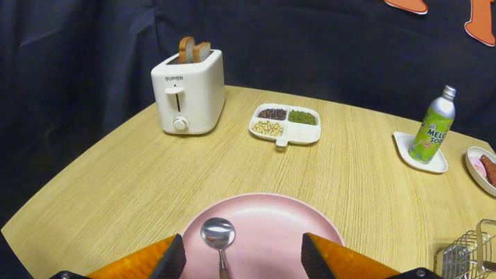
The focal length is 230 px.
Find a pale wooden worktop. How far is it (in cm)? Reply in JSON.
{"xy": [127, 187], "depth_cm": 33.8}
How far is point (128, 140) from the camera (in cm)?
45.5
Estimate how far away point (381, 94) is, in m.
0.620
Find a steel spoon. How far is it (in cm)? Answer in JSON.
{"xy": [222, 264], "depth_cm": 22.9}
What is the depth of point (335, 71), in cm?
64.8
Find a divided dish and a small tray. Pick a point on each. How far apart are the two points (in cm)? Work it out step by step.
Divided dish: pixel (286, 123), depth ≈ 49.4 cm
Small tray: pixel (409, 156), depth ≈ 40.4 cm
Gap across the image ≈ 28.5 cm
Depth gap = 49.4 − 40.4 = 9.0 cm
Distance = √(gap across the image² + depth gap²) = √(28.5² + 9.0²) = 29.9 cm
